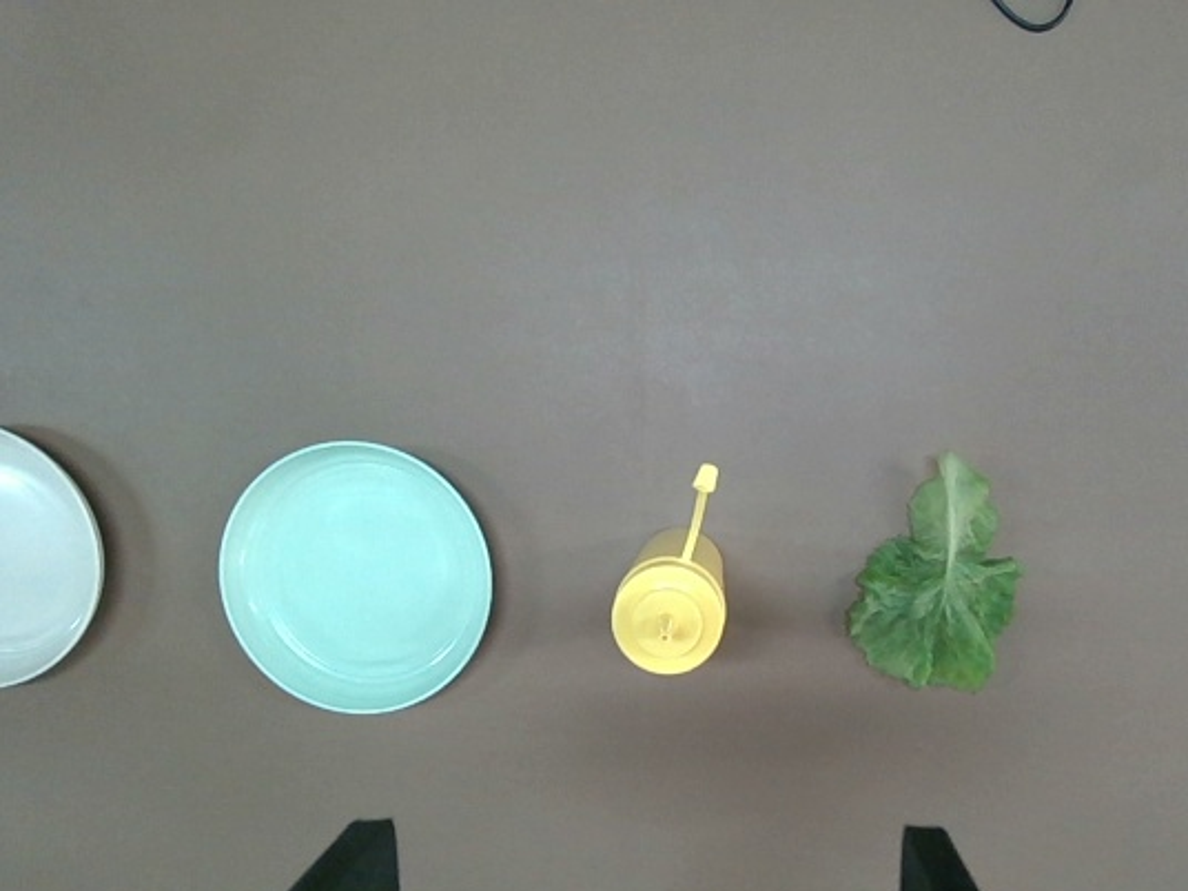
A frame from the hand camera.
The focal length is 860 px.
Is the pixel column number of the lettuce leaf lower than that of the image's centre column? no
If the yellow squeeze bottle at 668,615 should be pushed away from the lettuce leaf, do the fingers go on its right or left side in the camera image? right
